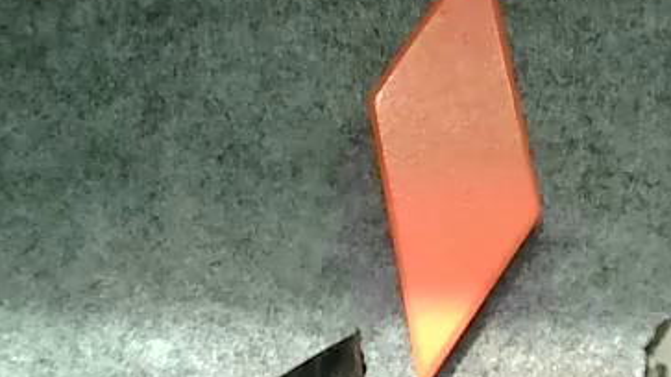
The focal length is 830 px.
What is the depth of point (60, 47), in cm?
15.3
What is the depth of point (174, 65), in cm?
15.2
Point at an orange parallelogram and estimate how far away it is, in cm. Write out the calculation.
Pixel: (457, 165)
Opposite edges: (381, 176), (528, 150)
Size in pixels = √((528 − 381)² + (176 − 150)²) = 149 px
True size ≈ 2.5 cm
Depth = focal length × true size ÷ size in pixels = 830 × 2.5 ÷ 149 = 13.9 cm
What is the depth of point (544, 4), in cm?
15.1
